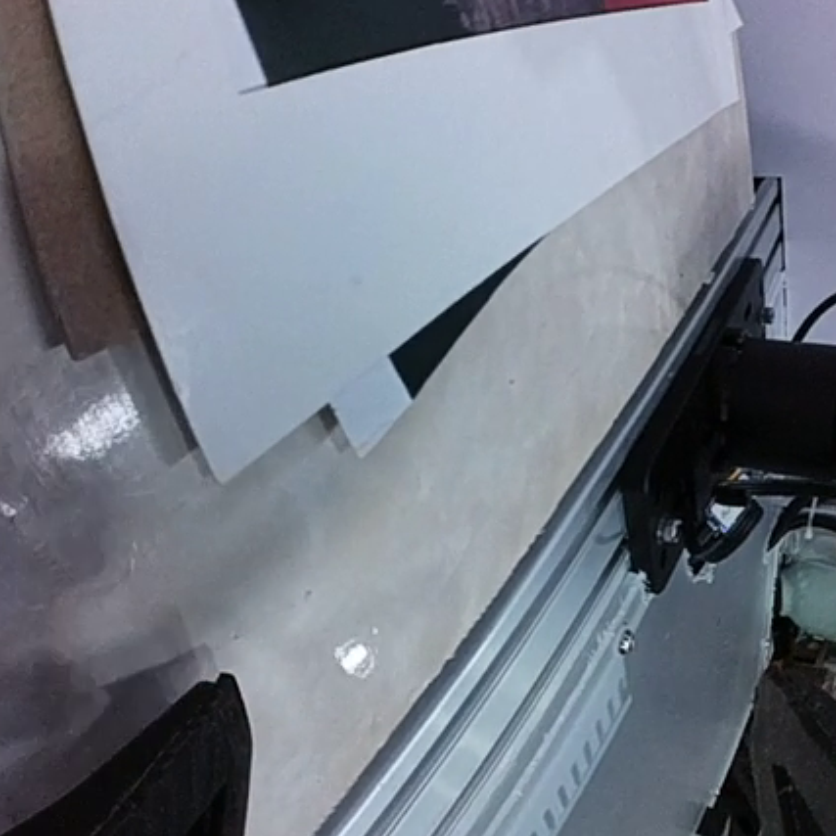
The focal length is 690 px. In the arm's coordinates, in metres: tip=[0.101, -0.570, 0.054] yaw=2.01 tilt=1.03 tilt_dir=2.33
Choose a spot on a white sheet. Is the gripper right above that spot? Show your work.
White sheet: at (302, 220)
Where the gripper would land: (288, 633)
Offset right in the picture ≈ 0.007 m
Offset up in the picture ≈ 0.073 m
Picture right, in the arm's axes = (cos(yaw), sin(yaw)) = (cos(2.01), sin(2.01)) = (-0.425, 0.905)
Picture up, in the arm's axes = (-sin(yaw), cos(yaw)) = (-0.905, -0.425)
Move = offset right · picture right + offset up · picture up = 0.007 · (-0.425, 0.905) + 0.073 · (-0.905, -0.425) = (-0.069, -0.025) m
New position = tip + move = (0.101, -0.570) + (-0.069, -0.025) = (0.032, -0.595) m
Distance to move = √((-0.069)² + (-0.025)²) = 0.073 m
Lined up (within 0.02 m)? 0.073 ≥ 0.02, so no
